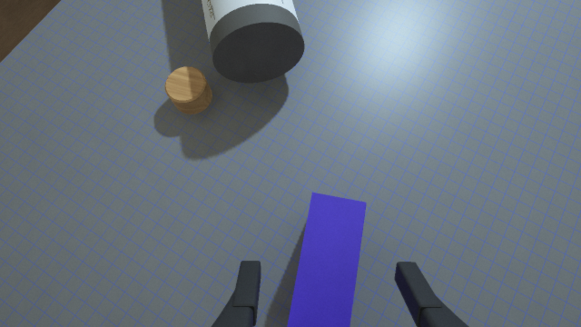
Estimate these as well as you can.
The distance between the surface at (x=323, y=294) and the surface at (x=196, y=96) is 162mm.
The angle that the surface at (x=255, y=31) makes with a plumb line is 0 degrees.
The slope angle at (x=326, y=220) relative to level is 0 degrees.
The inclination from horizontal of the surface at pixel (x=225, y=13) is 29 degrees.
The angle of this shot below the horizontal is 71 degrees.
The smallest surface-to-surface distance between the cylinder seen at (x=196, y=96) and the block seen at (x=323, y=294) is 114mm.
